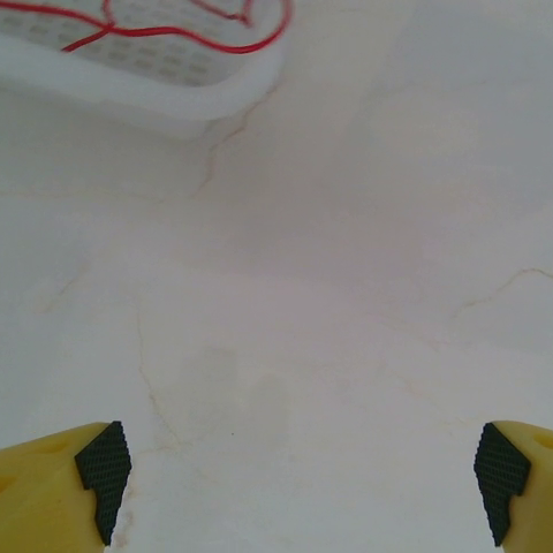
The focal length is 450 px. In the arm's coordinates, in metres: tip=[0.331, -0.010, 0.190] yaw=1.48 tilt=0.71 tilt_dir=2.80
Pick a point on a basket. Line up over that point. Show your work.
Basket: pixel (187, 74)
Going straight down, the gripper lands at: (239, 408)
Error right in the picture ≈ -0.038 m
Error up in the picture ≈ 0.204 m
Picture right, in the arm's axes = (cos(yaw), sin(yaw)) = (cos(1.48), sin(1.48)) = (0.091, 0.996)
Picture up, in the arm's axes = (-sin(yaw), cos(yaw)) = (-0.996, 0.091)
Move = error right × picture right + error up × picture up = -0.038 × (0.091, 0.996) + 0.204 × (-0.996, 0.091) = (-0.207, -0.019) m
New position = tip + move = (0.331, -0.010) + (-0.207, -0.019) = (0.124, -0.029) m
Length of the move = √((-0.207)² + (-0.019)²) = 0.208 m
Lined up already (within 0.02 m)? 0.208 ≥ 0.02, so no
